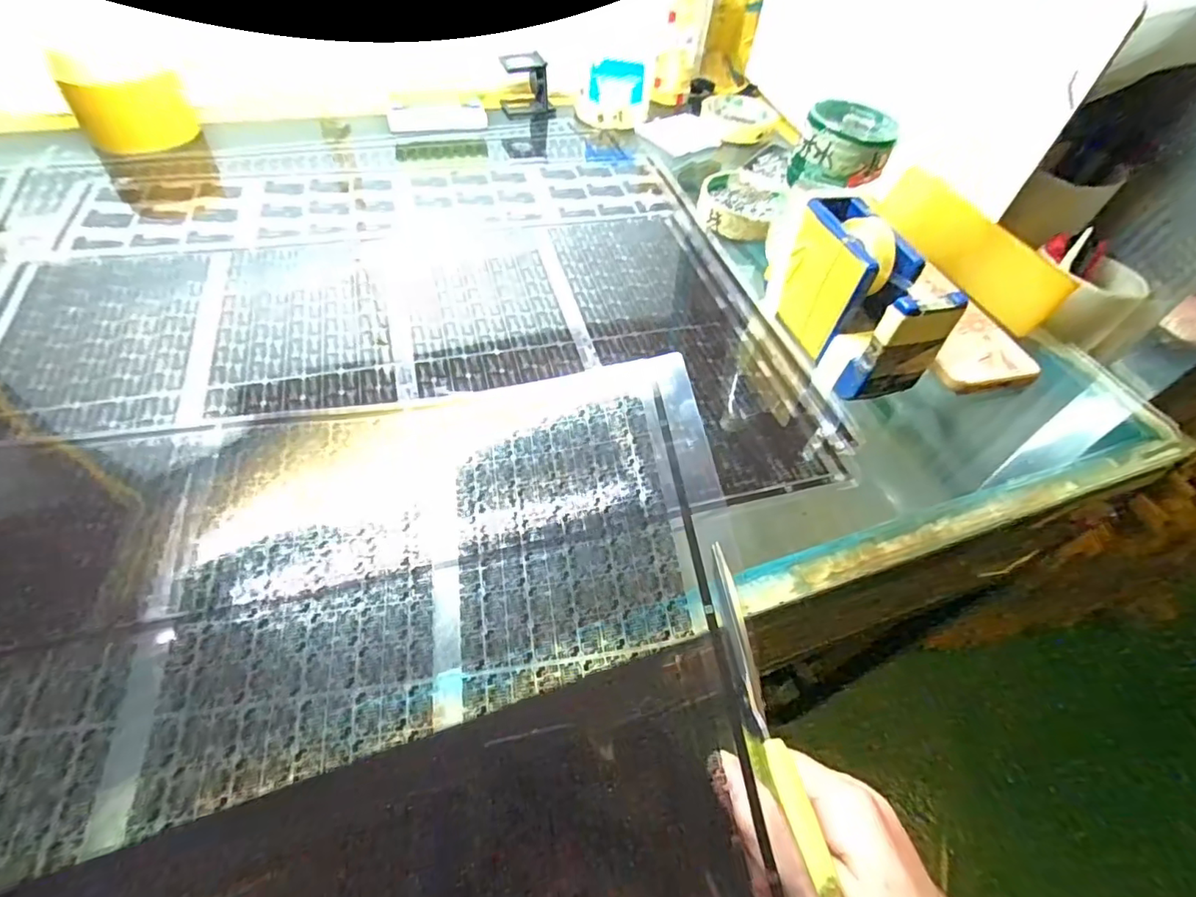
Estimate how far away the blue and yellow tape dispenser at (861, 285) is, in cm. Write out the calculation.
Edges: (802, 214), (944, 344)
Physical size ~ 12.8 cm
Apparent size = sqrt((944 - 802)**2 + (344 - 214)**2) = 193 px
Focal length ~ 560 px
Distance = focal length * physical size / apparent size = 560 * 12.8 / 193 = 37.1 cm
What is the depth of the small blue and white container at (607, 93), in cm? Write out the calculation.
Edges: (576, 101), (648, 101)
Physical size ~ 7.8 cm
Apparent size = 648 - 576 = 72 px
Distance = focal length * physical size / apparent size = 560 * 7.8 / 72 = 60.7 cm
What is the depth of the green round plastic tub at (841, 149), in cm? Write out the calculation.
Edges: (795, 148), (893, 148)
Physical size ~ 7.1 cm
Apparent size = 893 - 795 = 98 px
Distance = focal length * physical size / apparent size = 560 * 7.1 / 98 = 40.6 cm
